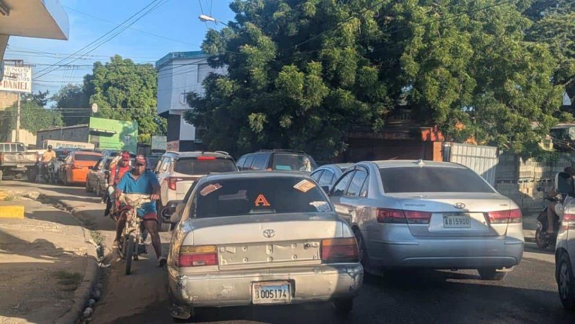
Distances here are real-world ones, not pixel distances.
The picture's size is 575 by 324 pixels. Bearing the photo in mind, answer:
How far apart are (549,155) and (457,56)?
4578 mm

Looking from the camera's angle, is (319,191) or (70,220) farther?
(70,220)

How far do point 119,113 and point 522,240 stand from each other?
60.6m

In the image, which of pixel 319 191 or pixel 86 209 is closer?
pixel 319 191

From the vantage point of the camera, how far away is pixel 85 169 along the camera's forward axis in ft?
92.2

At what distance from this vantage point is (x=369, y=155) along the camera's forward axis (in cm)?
2636

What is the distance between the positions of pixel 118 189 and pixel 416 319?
5286mm

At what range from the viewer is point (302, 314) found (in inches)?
264

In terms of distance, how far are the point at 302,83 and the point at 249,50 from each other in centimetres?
344

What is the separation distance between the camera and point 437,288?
26.2ft

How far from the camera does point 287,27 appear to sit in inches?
984

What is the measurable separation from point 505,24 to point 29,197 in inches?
748

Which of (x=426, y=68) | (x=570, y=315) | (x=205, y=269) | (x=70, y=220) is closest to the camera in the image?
(x=205, y=269)

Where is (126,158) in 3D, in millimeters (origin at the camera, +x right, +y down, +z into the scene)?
(-3430, -75, 13195)

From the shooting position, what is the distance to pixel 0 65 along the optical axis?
16.1 m

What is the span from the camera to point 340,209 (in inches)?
368

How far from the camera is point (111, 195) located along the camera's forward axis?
43.0 ft

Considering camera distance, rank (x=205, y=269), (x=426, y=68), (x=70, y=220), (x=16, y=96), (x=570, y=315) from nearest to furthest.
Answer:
(x=205, y=269) → (x=570, y=315) → (x=70, y=220) → (x=426, y=68) → (x=16, y=96)

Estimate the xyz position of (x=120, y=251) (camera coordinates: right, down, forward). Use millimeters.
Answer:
(-2766, 1487, 10312)

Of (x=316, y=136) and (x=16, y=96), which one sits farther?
(x=16, y=96)

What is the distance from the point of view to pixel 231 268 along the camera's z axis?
567 centimetres

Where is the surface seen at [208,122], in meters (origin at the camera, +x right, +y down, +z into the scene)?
(-3.65, -1.82, 28.62)

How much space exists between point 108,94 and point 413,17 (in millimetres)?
48733
